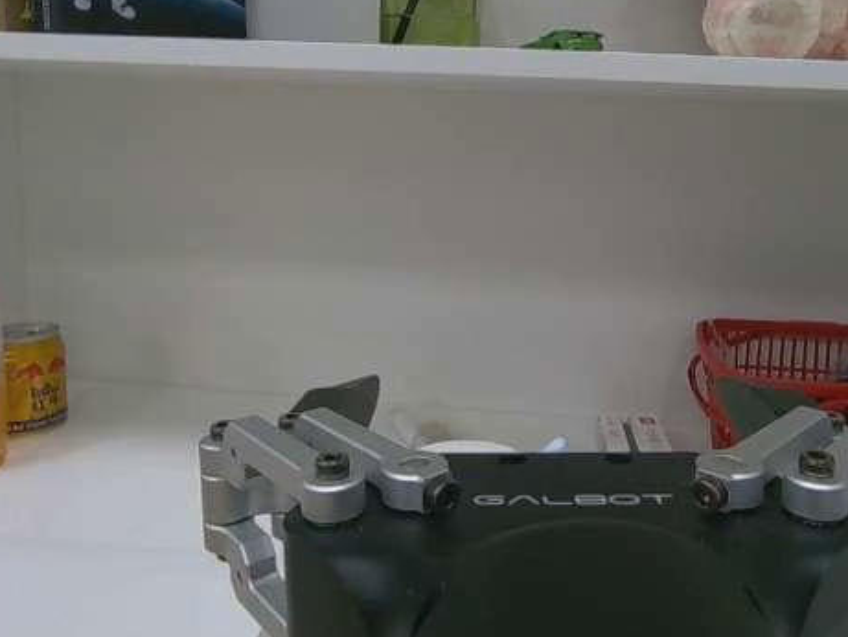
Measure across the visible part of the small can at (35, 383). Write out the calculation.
Physical size ≈ 9.5 cm
Edge pixels: (33, 323), (38, 427)
Apparent size = √((38 - 33)² + (427 - 323)²) = 104 px
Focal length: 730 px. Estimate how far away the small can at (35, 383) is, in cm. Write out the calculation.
Distance from the camera = focal length · physical size / apparent size = 730 · 9.5 / 104 = 66.7 cm
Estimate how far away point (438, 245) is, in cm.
73.6
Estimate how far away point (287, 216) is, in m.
0.746
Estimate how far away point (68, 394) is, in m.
0.743
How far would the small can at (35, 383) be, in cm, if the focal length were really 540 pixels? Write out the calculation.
Distance from the camera = focal length · physical size / apparent size = 540 · 9.5 / 104 = 49.3 cm
